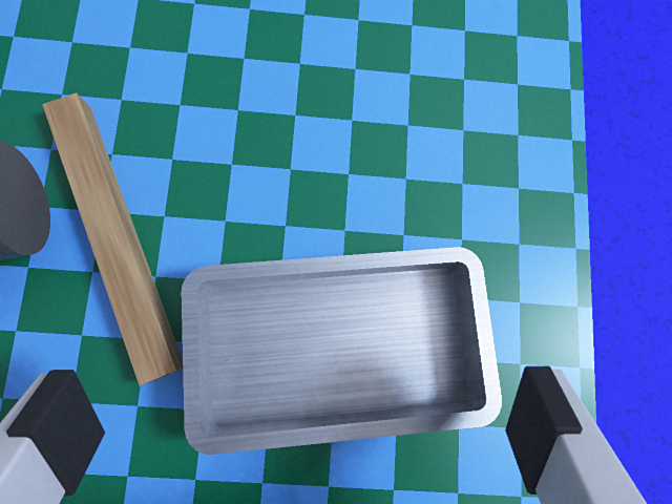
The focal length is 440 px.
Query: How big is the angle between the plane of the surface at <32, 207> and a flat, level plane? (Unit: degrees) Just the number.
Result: 90
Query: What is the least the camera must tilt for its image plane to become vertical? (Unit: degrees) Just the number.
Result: 79
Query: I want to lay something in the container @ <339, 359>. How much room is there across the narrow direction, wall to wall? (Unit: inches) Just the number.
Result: 1.6
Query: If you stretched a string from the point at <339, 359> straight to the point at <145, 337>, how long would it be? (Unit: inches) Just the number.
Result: 2.2
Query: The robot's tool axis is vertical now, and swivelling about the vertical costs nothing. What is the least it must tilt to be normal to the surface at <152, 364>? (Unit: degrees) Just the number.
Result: 0
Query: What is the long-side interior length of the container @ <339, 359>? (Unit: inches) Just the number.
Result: 3.0
